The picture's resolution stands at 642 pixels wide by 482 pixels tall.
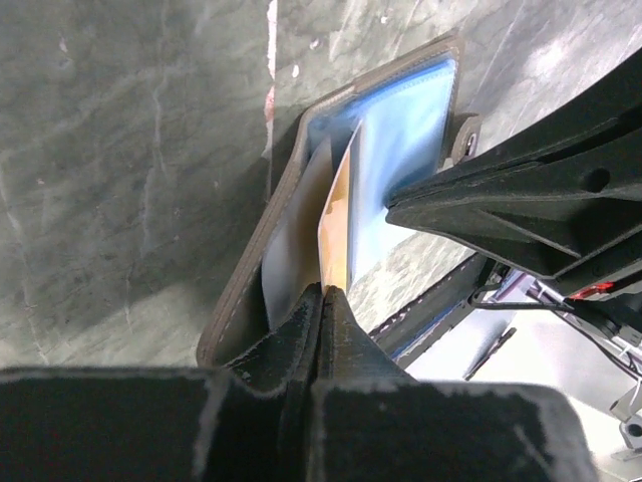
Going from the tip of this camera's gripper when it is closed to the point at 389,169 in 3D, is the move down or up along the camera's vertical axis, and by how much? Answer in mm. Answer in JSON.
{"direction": "up", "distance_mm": 47}

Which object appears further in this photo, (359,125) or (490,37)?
(490,37)

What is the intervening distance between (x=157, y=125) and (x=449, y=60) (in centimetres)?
11.4

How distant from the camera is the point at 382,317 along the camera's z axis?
0.299m

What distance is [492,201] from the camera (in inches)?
6.44

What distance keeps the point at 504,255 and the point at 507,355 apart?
3.110ft

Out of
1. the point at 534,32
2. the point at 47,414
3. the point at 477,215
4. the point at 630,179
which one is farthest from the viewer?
the point at 534,32

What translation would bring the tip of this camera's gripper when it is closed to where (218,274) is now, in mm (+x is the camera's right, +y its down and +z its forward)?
(-38, -7, 3)

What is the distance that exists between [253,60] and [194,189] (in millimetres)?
38

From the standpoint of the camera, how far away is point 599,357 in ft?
3.259

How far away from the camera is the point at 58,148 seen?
0.093 meters

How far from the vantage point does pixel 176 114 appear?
0.107m

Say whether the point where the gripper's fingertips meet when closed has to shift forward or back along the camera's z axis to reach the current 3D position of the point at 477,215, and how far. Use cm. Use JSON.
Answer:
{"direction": "forward", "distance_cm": 2.4}

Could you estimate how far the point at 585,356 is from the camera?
1016 millimetres

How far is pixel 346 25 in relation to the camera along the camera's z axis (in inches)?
4.99

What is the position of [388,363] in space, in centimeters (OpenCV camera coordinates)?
(1.3, 2.4, 8.3)

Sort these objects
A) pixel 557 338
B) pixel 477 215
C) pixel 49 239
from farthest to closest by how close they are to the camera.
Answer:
pixel 557 338 → pixel 477 215 → pixel 49 239

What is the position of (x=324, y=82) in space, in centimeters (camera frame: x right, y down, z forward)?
(0.1, -4.9, 13.4)

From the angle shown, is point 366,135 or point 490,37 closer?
point 366,135

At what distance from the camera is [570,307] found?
0.426 m

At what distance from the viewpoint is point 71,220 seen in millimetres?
104

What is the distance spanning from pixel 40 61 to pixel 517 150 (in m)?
0.146

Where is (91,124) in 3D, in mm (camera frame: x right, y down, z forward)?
(-49, -25, 95)

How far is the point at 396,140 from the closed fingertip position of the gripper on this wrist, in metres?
0.064

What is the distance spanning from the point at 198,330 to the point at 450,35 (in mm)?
148

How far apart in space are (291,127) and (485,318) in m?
0.619
